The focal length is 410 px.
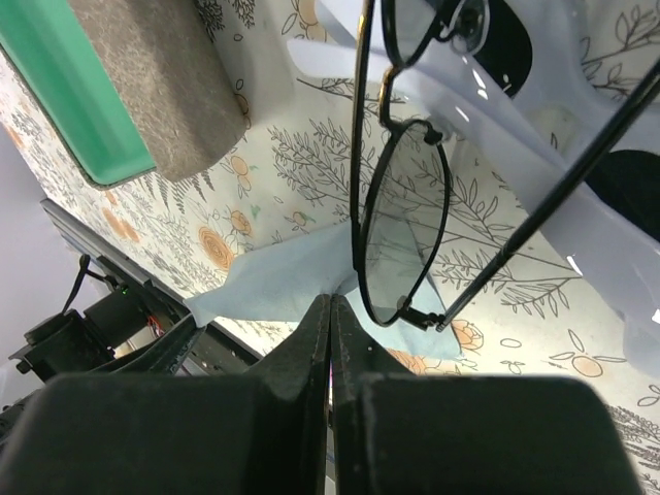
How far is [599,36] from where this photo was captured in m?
0.086

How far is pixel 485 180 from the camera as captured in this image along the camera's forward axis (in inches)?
4.82

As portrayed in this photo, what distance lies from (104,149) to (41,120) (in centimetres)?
28.7

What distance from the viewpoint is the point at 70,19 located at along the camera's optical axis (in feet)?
0.568

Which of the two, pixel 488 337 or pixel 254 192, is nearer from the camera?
pixel 488 337

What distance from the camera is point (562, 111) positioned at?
9.8 cm

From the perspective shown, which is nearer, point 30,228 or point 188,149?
point 188,149

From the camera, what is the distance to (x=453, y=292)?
0.518ft

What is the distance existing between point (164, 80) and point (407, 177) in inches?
3.24

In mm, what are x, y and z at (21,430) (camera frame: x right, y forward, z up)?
(-24, 31, -14)

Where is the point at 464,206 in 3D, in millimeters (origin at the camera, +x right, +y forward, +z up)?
(43, 132, 15)

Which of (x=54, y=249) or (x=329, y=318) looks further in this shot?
(x=54, y=249)

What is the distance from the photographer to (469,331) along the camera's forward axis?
0.540ft

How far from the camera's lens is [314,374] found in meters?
0.076

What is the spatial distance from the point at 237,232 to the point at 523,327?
0.171 metres

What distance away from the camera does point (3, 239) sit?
26.01 inches

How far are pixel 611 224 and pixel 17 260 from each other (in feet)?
2.808
